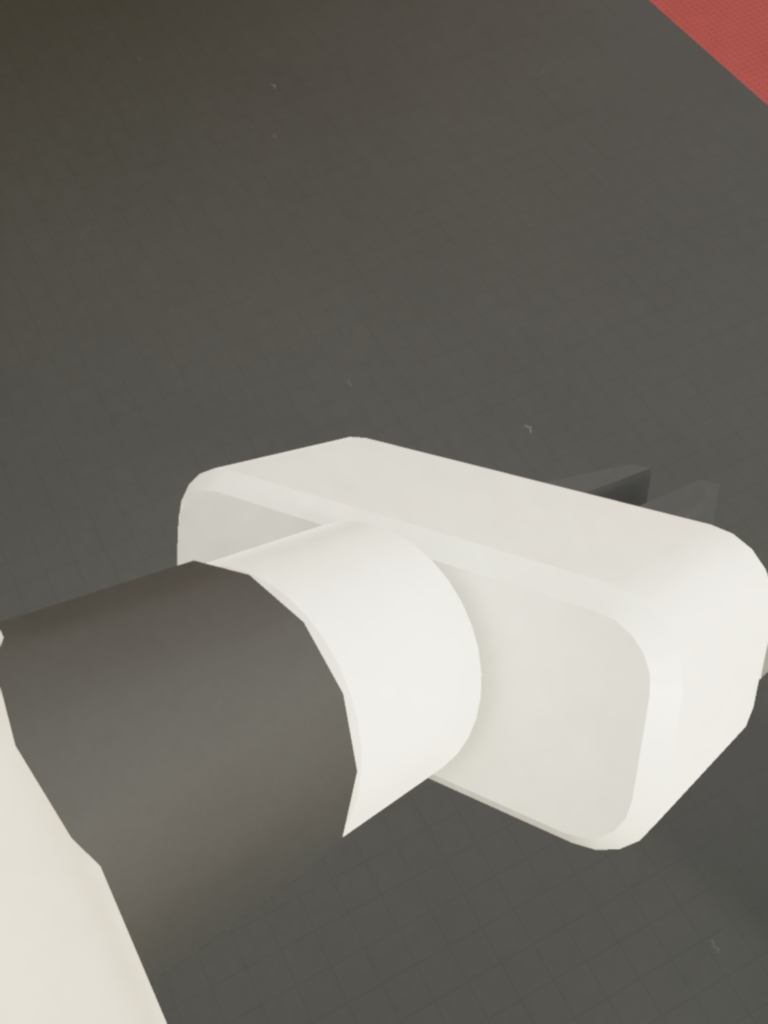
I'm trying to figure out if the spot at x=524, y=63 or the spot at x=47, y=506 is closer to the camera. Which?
That would be the spot at x=47, y=506.
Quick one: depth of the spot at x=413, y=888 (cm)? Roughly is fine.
Estimated at 37 centimeters.
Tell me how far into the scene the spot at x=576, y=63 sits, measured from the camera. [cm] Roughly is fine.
Roughly 61 centimeters from the viewpoint.
